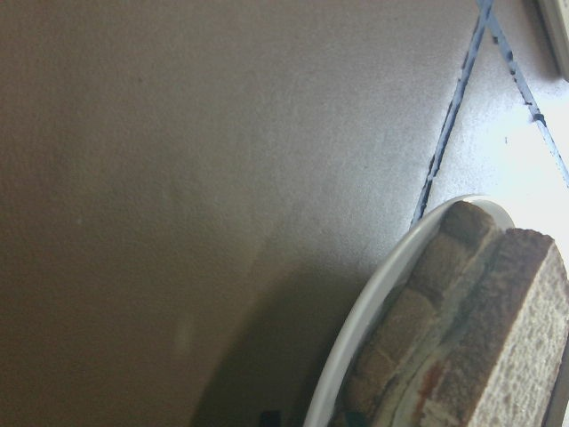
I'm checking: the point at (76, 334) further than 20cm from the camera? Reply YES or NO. NO.
